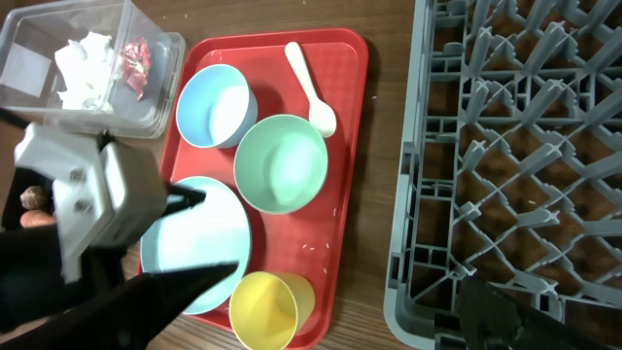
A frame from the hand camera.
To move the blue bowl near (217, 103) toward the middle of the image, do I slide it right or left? right
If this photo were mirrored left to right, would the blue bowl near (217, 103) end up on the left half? no
